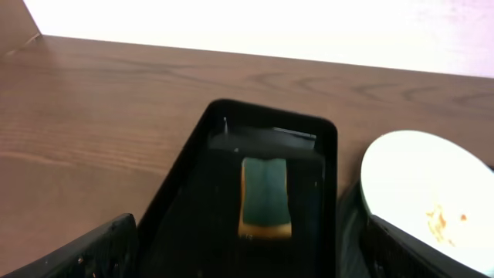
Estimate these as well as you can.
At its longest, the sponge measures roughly 3.5 inches.
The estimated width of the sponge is 1.9 inches.
